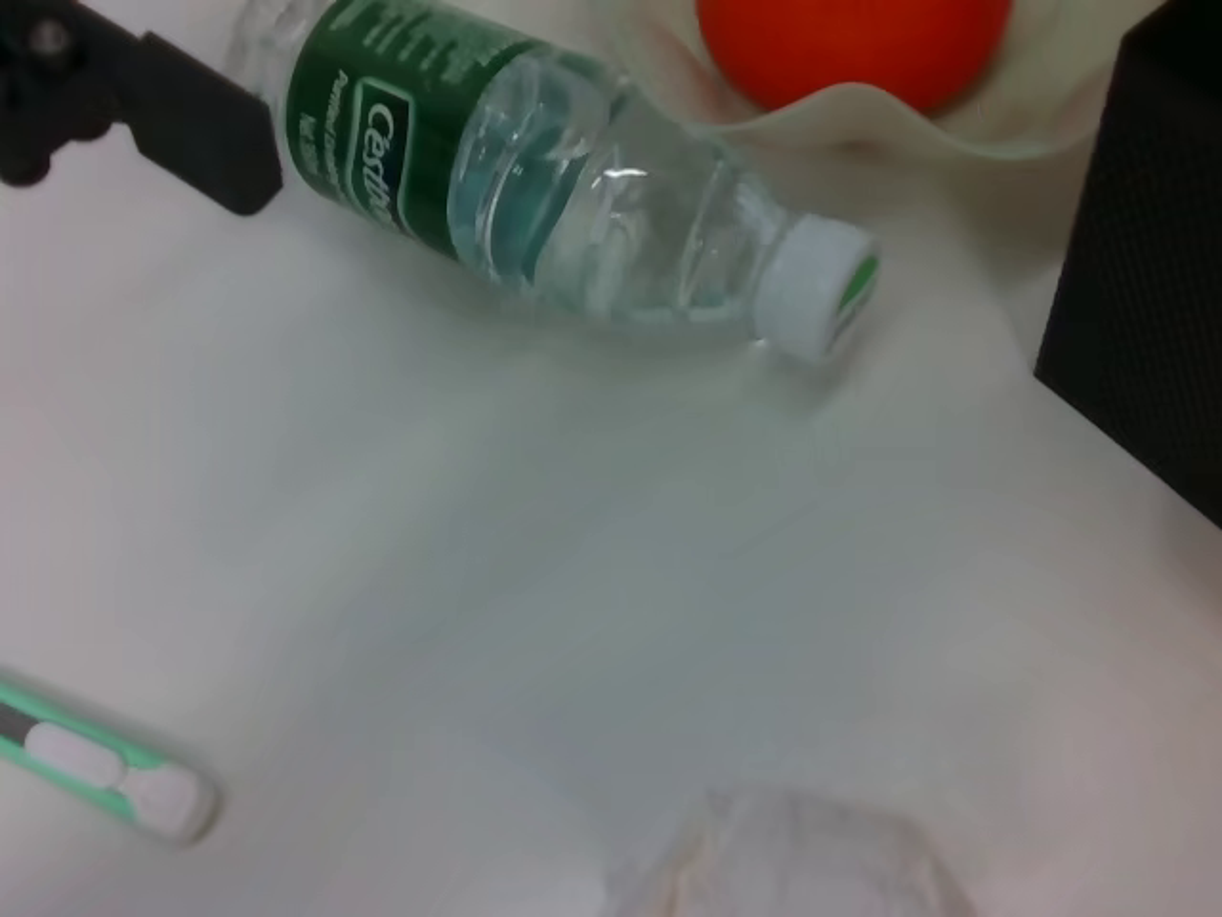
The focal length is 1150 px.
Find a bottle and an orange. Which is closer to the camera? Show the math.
Bottle: pixel (489, 144), depth ~ 27.3 cm
Orange: pixel (783, 48), depth ~ 30.3 cm
Compare the depths: 27.3 < 30.3
Closer: bottle
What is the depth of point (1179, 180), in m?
0.197
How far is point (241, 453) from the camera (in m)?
0.317
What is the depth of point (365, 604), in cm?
29.2
